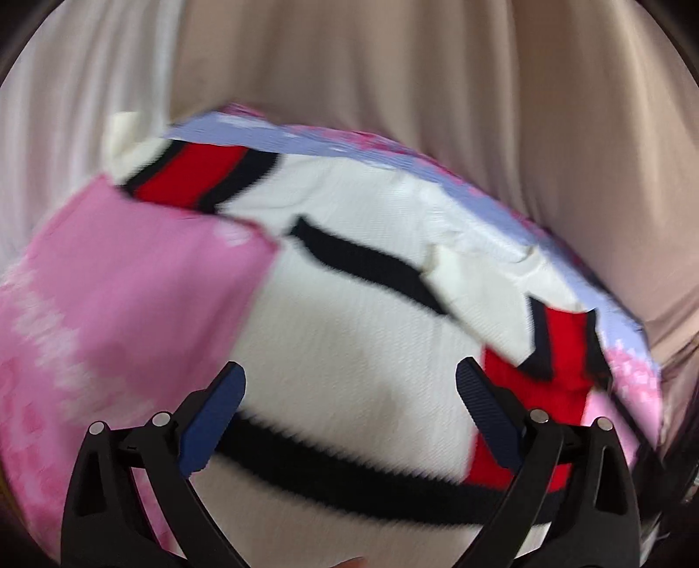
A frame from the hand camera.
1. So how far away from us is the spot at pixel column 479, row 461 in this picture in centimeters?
18.6 centimetres
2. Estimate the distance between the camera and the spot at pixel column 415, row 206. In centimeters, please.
35.0 centimetres
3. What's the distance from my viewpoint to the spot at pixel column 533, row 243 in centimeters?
44.1 centimetres
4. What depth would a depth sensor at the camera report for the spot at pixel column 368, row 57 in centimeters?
33.6 centimetres
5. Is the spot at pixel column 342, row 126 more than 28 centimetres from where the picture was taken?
Yes
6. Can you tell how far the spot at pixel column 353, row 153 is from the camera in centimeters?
42.1 centimetres
